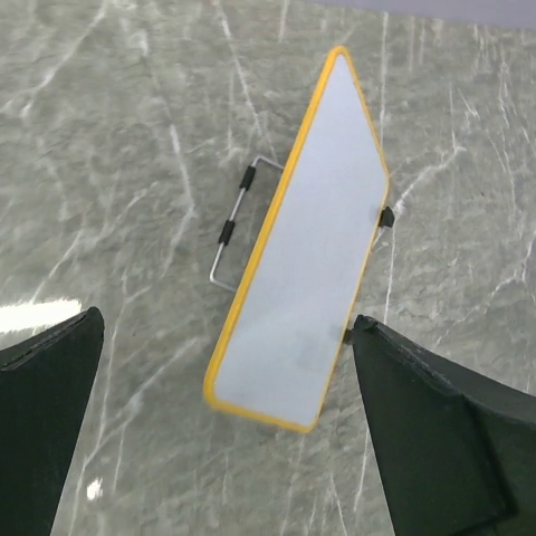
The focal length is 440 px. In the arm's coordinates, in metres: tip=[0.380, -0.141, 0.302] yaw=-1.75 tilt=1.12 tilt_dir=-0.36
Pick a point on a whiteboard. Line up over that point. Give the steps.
Whiteboard: pixel (307, 257)
Spot straight below the gripper: (134, 347)
Gap right in the picture ≈ 0.123 m
Gap up in the picture ≈ 0.073 m
Picture right, in the arm's axes = (cos(yaw), sin(yaw)) = (cos(-1.75), sin(-1.75)) = (-0.178, -0.984)
Picture up, in the arm's axes = (-sin(yaw), cos(yaw)) = (0.984, -0.178)
Move = gap right × picture right + gap up × picture up = 0.123 × (-0.178, -0.984) + 0.073 × (0.984, -0.178) = (0.050, -0.134) m
Target = tip + move = (0.380, -0.141) + (0.050, -0.134) = (0.430, -0.275) m
Length of the move = √(0.050² + (-0.134)²) = 0.143 m
Lined up before the move (within 0.02 m)? 0.143 ≥ 0.02, so no
